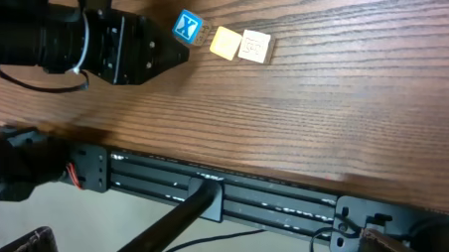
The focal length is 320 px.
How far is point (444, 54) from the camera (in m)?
0.30
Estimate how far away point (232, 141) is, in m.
0.40
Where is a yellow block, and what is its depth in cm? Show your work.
Position in the image: (224, 48)
Edge pixels: (220, 56), (231, 30)
Apparent span = sqrt((231 - 220)^2 + (56 - 30)^2) = 28 px
Physical span: about 3.0 cm
Depth = focal length * physical span / apparent span = 320 * 3.0 / 28 = 34.3 cm
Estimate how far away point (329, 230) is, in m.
0.34
